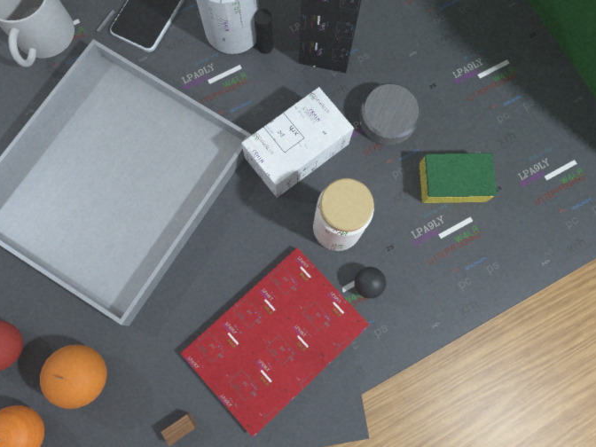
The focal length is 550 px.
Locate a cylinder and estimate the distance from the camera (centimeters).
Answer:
[263, 30], 76.6 centimeters

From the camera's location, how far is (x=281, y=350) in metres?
0.721

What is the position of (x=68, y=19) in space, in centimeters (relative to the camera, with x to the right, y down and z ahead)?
(-33.8, -30.1, 81.0)

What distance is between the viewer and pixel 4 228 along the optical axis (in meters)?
0.762

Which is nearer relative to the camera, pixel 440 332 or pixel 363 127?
pixel 440 332

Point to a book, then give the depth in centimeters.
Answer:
(274, 341), 72.4 centimeters

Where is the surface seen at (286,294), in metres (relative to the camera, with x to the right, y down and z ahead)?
(-0.016, 0.095, 0.737)

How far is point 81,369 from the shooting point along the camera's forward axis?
66.2 centimetres

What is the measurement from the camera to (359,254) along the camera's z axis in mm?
765

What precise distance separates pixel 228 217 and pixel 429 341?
326 millimetres

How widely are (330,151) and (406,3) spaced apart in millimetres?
288

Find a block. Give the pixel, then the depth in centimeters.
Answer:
(179, 429), 69.4 centimeters

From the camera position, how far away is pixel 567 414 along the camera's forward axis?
4.358ft

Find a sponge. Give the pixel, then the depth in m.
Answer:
(457,177), 0.751 m

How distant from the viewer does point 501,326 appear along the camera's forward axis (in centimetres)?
137.1

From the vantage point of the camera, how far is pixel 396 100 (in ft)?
2.551

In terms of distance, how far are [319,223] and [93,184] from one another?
13.29 inches

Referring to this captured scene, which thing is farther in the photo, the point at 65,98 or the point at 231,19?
the point at 65,98

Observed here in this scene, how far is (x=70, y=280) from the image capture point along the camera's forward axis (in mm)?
748

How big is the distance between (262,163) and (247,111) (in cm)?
12.4
